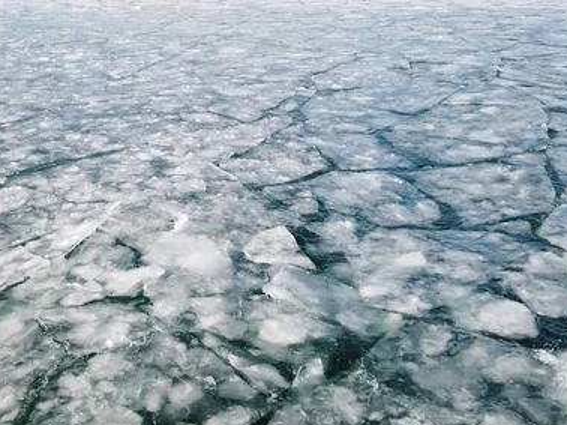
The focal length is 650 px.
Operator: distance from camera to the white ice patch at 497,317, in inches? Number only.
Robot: 184.3
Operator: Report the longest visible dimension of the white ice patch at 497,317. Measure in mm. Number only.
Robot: 591
